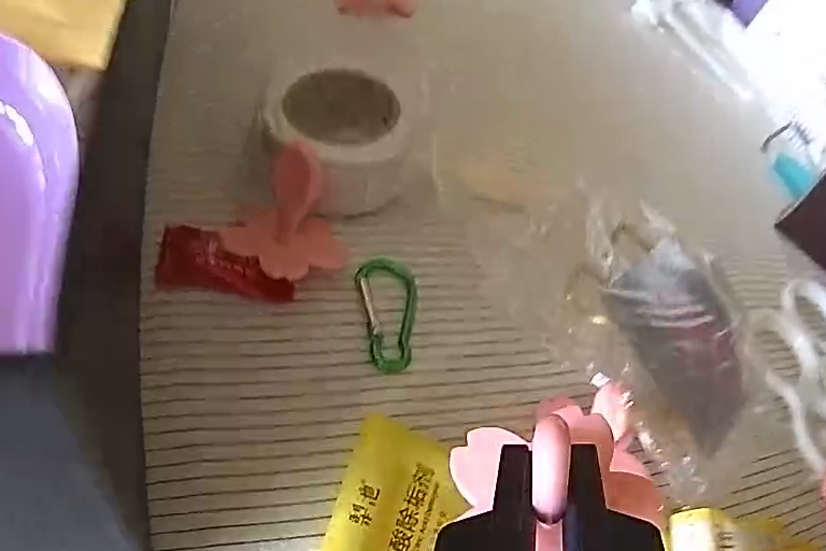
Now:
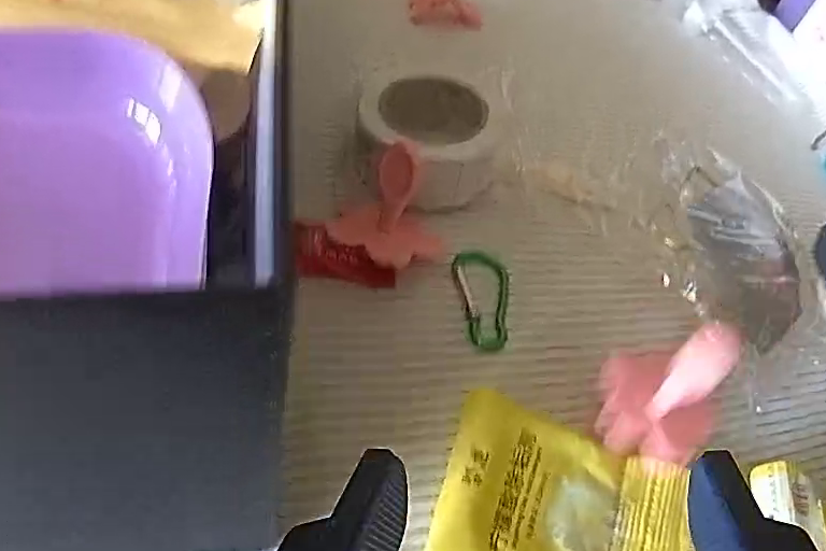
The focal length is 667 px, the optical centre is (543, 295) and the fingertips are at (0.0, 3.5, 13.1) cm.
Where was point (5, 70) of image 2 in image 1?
out of view
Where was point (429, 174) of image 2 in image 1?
[331, 179]
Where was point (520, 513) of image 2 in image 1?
out of view
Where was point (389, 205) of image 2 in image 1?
[286, 213]
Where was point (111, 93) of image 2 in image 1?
out of view
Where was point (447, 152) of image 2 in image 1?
[352, 155]
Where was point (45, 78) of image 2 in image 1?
out of view
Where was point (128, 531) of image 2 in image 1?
out of view
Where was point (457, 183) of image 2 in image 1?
[363, 188]
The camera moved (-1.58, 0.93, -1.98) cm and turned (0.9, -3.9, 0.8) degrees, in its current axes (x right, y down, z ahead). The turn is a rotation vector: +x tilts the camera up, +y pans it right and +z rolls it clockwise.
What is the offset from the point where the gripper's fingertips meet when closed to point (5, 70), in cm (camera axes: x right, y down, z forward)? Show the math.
Match in image 1: out of view, so can't triangulate
Depth by eye ≈ 14.1 cm
Right of the camera ≈ -16.0 cm
Down from the camera ≈ -6.7 cm
From the fingertips = (right, down, depth) - fingertips = (-16.0, -6.7, 14.1) - (0.0, 3.5, 13.1) = (-16.0, -10.2, 1.0) cm
Would the fingertips close on that exact spot? no
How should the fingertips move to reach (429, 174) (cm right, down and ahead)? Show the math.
Match in image 1: (331, 179)
Lens distortion: too large to triangulate
Depth by eye ≈ 24.5 cm
Right of the camera = (x - centre x) × depth / focal length = (429 - 543) × 24.5 / 667 = -4.2 cm
Down from the camera = (y - centre y) × depth / focal length = (174 - 295) × 24.5 / 667 = -4.4 cm
From the fingertips = (right, down, depth) - fingertips = (-4.2, -4.4, 24.5) - (0.0, 3.5, 13.1) = (-4.2, -7.9, 11.4) cm
Would the fingertips close on that exact spot? no
